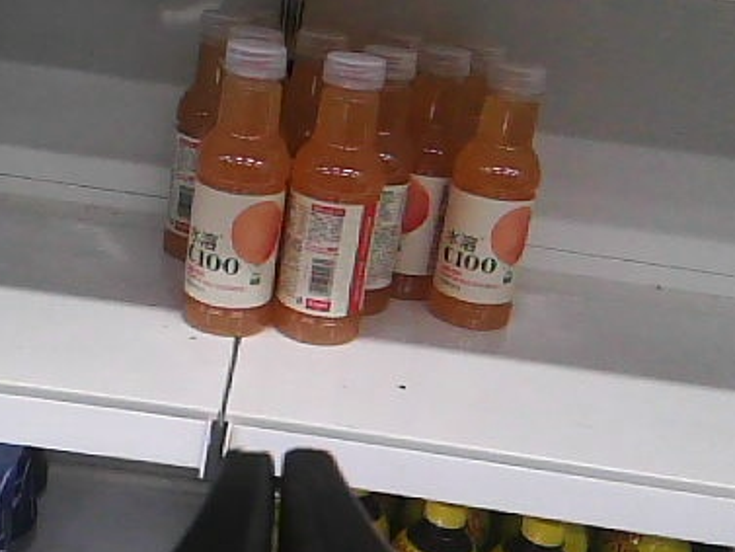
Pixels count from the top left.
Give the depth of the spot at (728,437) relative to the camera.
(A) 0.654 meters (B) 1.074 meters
(A) 0.654 meters
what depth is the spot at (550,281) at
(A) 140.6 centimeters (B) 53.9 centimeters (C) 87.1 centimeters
(C) 87.1 centimeters
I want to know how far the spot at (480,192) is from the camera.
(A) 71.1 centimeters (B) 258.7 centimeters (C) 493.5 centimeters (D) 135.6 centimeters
(A) 71.1 centimeters
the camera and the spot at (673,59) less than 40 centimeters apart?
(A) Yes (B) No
(B) No
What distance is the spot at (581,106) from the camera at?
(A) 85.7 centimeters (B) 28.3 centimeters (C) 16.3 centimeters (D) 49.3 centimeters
(A) 85.7 centimeters
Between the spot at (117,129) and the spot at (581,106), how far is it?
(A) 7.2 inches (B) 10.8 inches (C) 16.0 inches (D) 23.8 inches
(C) 16.0 inches
